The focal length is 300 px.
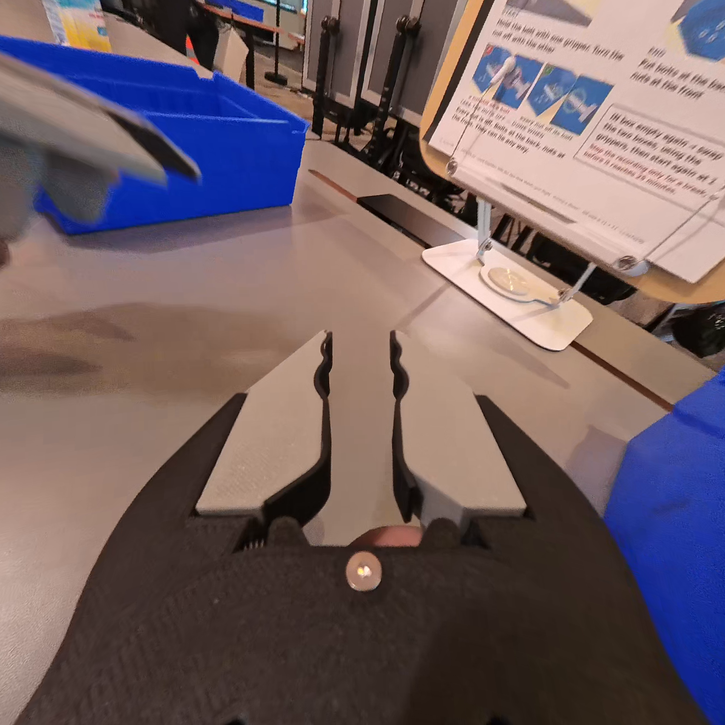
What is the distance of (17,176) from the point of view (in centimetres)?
11.5

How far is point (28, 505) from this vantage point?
15.1 cm

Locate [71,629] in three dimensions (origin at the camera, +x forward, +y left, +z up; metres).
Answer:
(0.047, 0.044, -0.041)

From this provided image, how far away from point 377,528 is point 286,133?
42.2cm

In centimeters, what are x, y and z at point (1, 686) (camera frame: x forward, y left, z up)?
(11.5, 13.6, -12.2)

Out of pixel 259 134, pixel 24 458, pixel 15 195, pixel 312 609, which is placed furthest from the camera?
pixel 259 134

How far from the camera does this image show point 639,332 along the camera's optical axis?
447mm

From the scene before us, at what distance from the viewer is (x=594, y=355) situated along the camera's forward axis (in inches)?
14.78

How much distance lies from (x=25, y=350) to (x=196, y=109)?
44.3 centimetres

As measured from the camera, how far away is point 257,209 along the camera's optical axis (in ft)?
1.35

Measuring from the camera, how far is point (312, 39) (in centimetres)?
88.8

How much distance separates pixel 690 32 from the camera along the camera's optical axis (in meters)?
0.21

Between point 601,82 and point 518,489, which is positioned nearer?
point 518,489

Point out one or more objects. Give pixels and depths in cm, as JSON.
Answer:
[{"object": "stand", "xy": [510, 306], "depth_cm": 39.9}]

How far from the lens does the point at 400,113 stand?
0.77m

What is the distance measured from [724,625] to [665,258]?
10.15 inches

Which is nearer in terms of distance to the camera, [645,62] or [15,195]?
[15,195]

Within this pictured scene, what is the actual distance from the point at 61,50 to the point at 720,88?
61.2 cm
